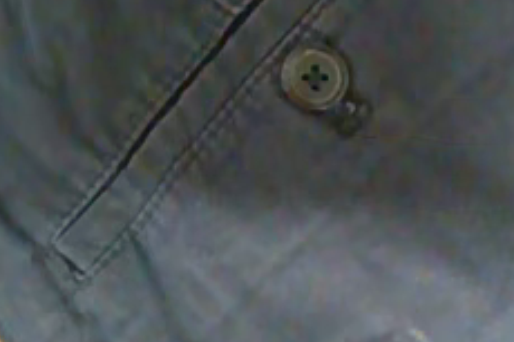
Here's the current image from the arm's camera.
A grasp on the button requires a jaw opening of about 1.5 centimeters.
